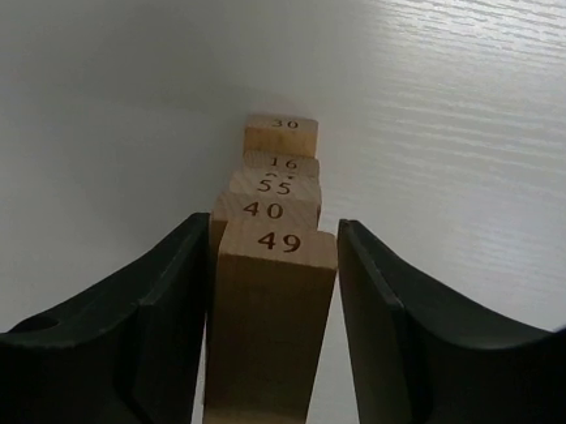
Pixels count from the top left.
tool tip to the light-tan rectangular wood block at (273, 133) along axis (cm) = 4
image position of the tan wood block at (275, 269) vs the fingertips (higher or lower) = lower
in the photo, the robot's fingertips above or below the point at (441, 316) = above
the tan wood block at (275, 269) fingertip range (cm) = 5
